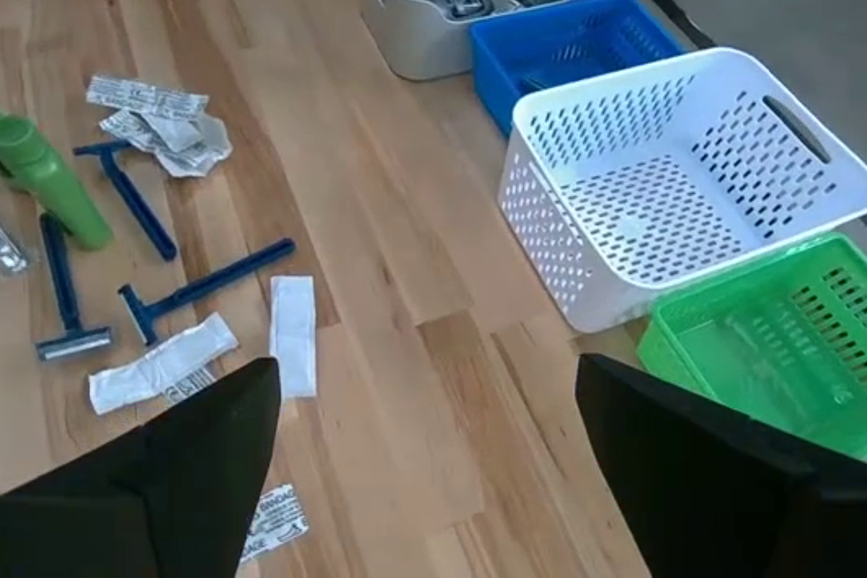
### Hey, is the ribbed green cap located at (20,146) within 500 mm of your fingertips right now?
Yep

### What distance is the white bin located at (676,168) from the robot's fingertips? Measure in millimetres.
I estimate 400 mm.

